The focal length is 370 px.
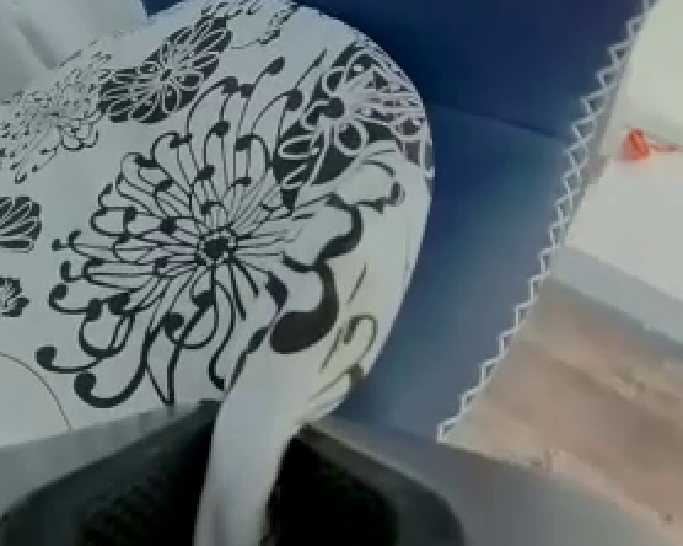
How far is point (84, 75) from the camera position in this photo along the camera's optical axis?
20.3 centimetres

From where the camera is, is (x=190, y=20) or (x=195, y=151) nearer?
(x=195, y=151)

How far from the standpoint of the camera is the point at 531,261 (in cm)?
14.2

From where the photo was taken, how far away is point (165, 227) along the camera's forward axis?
136 mm

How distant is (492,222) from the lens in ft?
0.480

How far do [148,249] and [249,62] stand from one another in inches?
3.90

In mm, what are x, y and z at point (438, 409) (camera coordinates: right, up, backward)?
(33, -45, -125)

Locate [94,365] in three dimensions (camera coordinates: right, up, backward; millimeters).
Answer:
(-90, -38, -118)

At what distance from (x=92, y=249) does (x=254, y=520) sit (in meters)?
0.123

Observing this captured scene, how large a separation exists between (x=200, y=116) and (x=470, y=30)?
0.404 ft

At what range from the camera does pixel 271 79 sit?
0.473 feet

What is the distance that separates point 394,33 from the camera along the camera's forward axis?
5.96 inches

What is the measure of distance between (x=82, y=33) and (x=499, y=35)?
0.684 m

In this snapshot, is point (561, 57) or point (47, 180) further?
point (47, 180)

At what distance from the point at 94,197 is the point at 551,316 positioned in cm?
69.4

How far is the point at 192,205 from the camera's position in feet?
0.451

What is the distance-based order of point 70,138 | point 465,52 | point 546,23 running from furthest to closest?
point 70,138
point 465,52
point 546,23

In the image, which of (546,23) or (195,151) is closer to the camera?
(546,23)

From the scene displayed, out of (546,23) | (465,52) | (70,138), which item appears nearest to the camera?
(546,23)

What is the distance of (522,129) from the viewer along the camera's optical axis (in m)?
0.153

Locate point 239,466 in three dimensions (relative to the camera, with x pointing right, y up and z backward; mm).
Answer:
(-24, -50, -89)

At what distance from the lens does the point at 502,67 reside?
138mm

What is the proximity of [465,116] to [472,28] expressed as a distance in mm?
40
